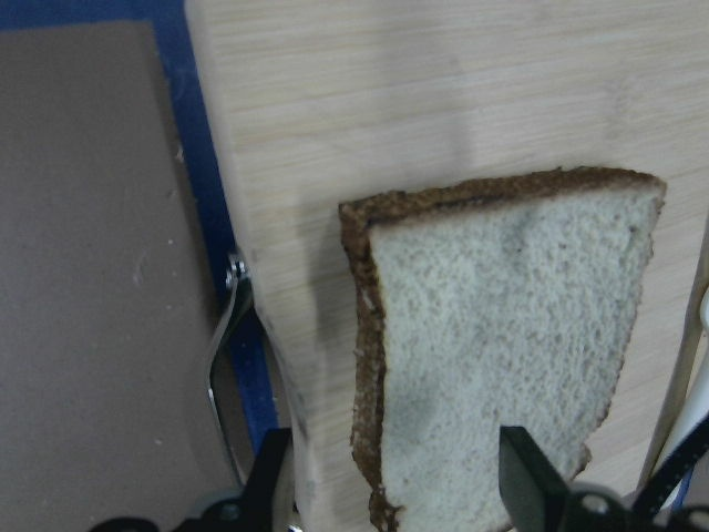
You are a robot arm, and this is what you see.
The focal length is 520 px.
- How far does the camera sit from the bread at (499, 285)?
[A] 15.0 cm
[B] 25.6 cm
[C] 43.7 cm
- A
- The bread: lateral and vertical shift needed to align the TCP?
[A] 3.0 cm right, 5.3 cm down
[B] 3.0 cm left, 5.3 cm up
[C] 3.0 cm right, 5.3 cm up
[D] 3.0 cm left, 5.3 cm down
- C
